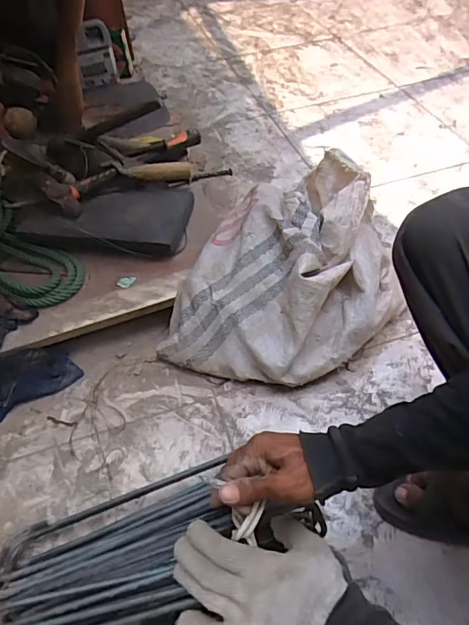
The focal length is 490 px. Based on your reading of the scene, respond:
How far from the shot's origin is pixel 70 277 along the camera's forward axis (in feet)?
2.765

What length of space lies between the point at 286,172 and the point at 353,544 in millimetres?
819

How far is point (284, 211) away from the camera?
78.3 cm

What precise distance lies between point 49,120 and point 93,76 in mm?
199

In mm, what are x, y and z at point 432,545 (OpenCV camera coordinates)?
(249, 294, 613)

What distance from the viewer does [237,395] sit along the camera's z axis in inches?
30.34

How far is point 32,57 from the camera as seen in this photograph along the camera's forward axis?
1132 mm

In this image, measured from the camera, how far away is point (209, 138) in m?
1.235

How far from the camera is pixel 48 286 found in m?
0.810

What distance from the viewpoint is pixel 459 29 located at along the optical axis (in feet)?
5.095

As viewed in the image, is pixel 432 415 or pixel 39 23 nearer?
pixel 432 415

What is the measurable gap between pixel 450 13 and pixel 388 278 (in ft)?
4.607

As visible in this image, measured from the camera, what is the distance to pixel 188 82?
1.463 m

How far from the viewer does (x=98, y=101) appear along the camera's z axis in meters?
1.126

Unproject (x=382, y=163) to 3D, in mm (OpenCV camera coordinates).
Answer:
(347, -349, 1143)

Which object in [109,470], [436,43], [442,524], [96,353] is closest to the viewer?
[442,524]

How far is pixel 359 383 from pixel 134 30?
157.9cm

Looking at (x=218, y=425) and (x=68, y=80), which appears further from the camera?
(x=68, y=80)

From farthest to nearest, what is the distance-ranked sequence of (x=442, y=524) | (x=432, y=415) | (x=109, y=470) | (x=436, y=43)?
(x=436, y=43)
(x=109, y=470)
(x=442, y=524)
(x=432, y=415)

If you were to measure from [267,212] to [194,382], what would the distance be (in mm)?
297

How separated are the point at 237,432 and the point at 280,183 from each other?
61.6cm

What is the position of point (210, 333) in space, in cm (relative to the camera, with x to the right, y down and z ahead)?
(-3.7, 3.2, 76.6)

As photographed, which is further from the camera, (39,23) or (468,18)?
(468,18)
